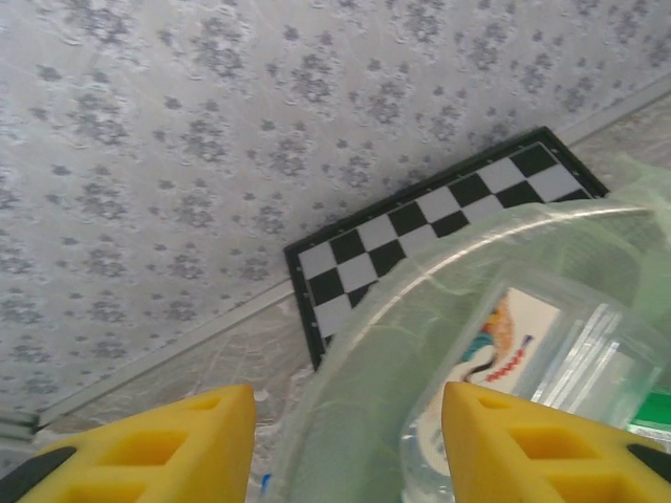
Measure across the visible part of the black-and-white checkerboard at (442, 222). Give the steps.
True size ≈ 35.5 cm
Opposite edges: (300, 307), (567, 149)
Size in pixels = √((567 - 300)² + (307 - 149)²) = 310 px
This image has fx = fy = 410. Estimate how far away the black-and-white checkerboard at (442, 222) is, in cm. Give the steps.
Distance = focal length × true size / size in pixels = 410 × 35.5 / 310 = 47.0 cm
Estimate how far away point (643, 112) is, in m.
0.504
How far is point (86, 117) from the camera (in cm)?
33.2
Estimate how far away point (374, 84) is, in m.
0.402
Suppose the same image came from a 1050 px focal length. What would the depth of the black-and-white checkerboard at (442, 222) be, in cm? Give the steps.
Distance = focal length × true size / size in pixels = 1050 × 35.5 / 310 = 120.2 cm
